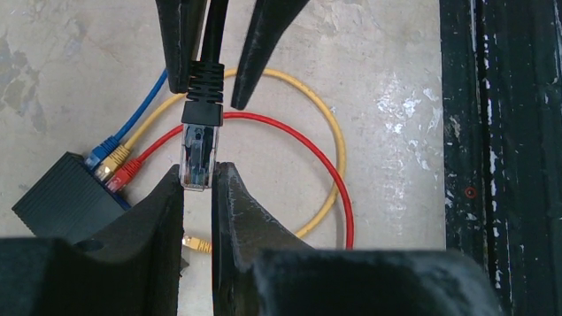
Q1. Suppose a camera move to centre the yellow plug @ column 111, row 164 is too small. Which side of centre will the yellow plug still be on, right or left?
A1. left

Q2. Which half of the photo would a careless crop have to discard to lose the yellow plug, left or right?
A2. left

